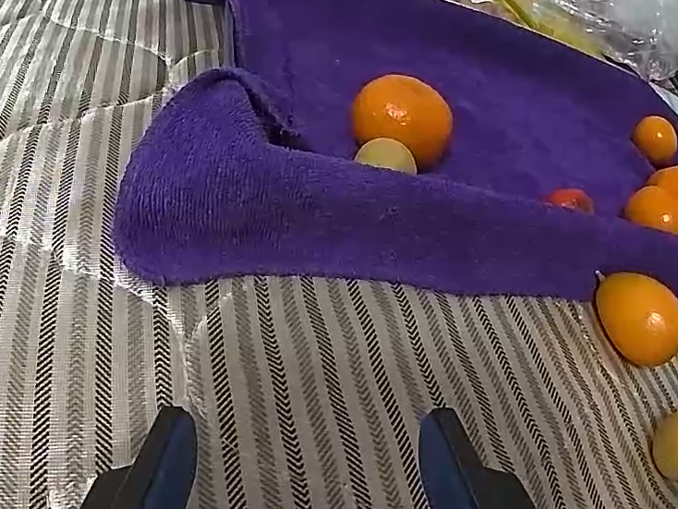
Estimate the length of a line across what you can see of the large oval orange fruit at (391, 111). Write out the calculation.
Actual size: about 4.1 cm
Edges: (355, 98), (450, 134)
Apparent size = sqrt((450 - 355)^2 + (134 - 98)^2) = 102 px
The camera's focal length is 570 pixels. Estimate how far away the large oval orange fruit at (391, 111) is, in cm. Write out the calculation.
Distance from the camera = focal length * actual size / apparent size = 570 * 4.1 / 102 = 22.9 cm
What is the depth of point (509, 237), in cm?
18.4
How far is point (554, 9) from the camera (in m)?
0.375
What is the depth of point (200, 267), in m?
0.164
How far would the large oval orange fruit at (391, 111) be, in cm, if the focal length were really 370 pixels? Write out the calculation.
Distance from the camera = focal length * actual size / apparent size = 370 * 4.1 / 102 = 14.9 cm
